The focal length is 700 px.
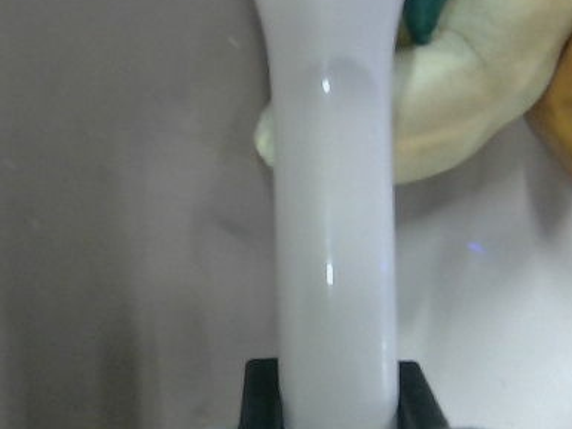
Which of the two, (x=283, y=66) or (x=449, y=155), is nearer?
(x=283, y=66)

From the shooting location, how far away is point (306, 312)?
134 mm

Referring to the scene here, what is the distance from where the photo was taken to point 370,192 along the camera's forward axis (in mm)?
135

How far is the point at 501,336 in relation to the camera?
0.21 metres

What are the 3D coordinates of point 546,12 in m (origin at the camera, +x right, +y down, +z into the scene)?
(0.062, -0.048, 0.167)

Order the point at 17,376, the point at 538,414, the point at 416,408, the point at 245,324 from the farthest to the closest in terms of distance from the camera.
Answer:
the point at 538,414
the point at 245,324
the point at 17,376
the point at 416,408

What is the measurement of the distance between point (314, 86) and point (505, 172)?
0.10 meters

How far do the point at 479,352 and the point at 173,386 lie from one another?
0.303 feet

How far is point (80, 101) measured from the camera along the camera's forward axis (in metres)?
0.16

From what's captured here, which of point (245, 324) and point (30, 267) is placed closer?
point (30, 267)

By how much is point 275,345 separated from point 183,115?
6.4 cm

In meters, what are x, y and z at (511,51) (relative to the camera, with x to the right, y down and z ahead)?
(0.054, -0.039, 0.168)

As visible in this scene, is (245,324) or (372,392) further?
(245,324)

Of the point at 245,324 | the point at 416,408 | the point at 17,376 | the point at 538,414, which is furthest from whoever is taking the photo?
the point at 538,414

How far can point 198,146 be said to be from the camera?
0.567ft

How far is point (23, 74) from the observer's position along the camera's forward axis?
0.513 feet

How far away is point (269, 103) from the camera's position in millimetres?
180

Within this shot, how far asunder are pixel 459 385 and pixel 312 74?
11.3cm

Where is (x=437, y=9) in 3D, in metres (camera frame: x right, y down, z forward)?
(0.037, -0.050, 0.170)

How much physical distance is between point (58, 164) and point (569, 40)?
0.13 metres

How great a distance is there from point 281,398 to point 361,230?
3.7 cm

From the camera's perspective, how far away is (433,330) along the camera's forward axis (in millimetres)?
200

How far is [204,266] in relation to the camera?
17.4 cm
